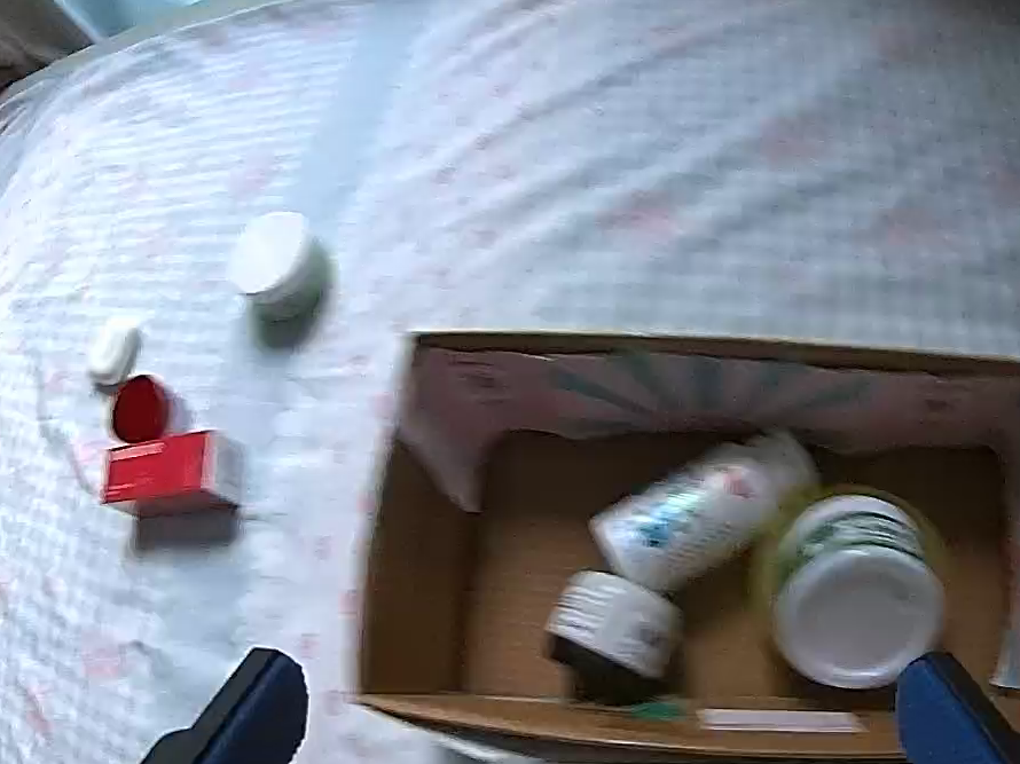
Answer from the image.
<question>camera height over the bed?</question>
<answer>The camera is at 36.1 cm.</answer>
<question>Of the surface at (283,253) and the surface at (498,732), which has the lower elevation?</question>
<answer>It's the surface at (283,253).</answer>
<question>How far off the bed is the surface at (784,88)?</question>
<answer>Its height is 0.0 cm.</answer>
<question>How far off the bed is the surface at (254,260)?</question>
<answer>Its height is 3.4 cm.</answer>
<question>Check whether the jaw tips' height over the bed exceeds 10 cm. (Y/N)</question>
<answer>Y</answer>
